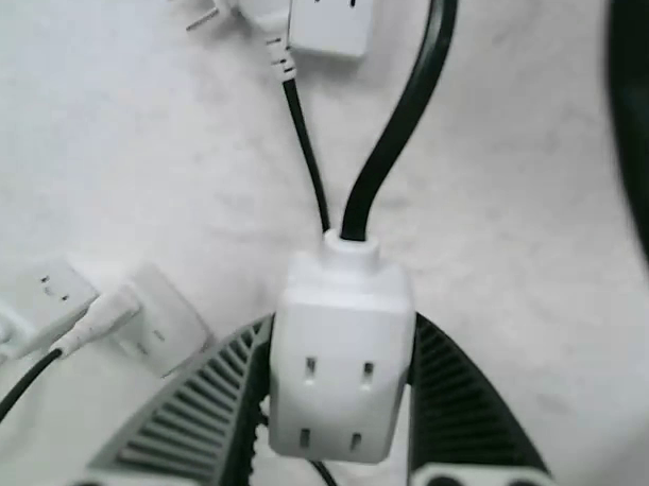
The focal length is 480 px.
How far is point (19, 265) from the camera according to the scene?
0.22 m

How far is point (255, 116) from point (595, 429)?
0.22 meters

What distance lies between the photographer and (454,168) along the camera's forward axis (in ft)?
0.63

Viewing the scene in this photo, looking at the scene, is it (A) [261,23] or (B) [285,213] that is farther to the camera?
(B) [285,213]

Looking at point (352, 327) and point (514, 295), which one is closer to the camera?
point (352, 327)

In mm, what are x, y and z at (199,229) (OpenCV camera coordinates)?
(-54, -6, 208)

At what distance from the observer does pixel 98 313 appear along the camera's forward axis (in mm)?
193

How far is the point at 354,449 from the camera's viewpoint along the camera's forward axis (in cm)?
11.5

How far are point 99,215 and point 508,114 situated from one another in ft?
0.56

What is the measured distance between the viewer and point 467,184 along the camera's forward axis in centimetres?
19.6

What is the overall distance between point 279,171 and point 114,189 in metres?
0.07

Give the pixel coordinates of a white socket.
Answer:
(339, 383)

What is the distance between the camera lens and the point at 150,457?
81 millimetres

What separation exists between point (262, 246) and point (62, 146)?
0.299 ft

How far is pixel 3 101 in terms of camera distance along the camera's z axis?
188 millimetres

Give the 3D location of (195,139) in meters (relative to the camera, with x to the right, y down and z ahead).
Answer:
(-0.051, -0.041, 0.192)

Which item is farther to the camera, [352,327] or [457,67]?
[457,67]

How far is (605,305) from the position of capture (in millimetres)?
215
